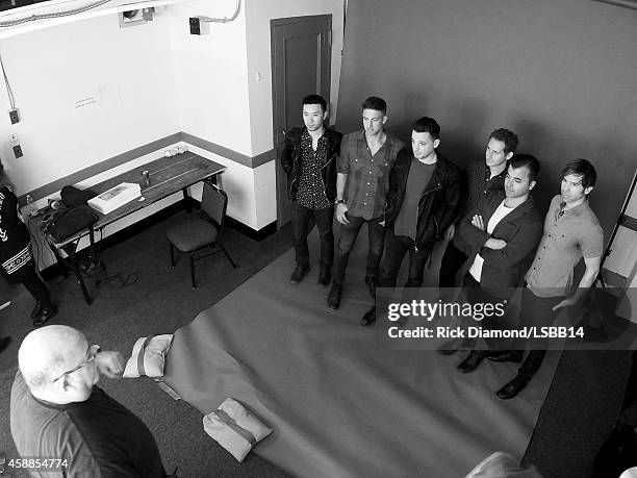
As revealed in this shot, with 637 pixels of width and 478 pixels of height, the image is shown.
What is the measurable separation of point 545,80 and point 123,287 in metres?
3.43

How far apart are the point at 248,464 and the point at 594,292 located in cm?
267

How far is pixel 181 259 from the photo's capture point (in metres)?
4.32

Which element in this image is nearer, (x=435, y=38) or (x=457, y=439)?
(x=457, y=439)

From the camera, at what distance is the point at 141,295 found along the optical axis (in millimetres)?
3920

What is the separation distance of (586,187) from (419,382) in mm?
1548

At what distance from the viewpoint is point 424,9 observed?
11.7 ft

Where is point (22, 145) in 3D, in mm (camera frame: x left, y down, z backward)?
(2115, -669, -3551)

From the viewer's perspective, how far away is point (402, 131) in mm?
3906

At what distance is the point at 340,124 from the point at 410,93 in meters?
0.71

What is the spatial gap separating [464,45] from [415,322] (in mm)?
1990

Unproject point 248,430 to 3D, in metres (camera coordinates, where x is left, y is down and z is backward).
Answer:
(0.40, 1.09, -2.84)

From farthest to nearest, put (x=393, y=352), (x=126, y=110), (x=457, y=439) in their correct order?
(x=126, y=110) → (x=393, y=352) → (x=457, y=439)

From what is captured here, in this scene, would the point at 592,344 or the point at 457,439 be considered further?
the point at 592,344

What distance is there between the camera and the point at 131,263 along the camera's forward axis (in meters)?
4.26

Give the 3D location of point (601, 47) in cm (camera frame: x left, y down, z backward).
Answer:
(-166, -112, -292)

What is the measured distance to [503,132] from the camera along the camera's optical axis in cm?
281

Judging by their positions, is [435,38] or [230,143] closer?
[435,38]

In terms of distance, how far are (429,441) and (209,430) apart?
1266 mm

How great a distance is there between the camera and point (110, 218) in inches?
146

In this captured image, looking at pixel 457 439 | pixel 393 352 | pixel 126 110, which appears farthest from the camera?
pixel 126 110

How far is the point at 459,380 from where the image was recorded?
3223 mm

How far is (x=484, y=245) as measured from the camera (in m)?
2.90
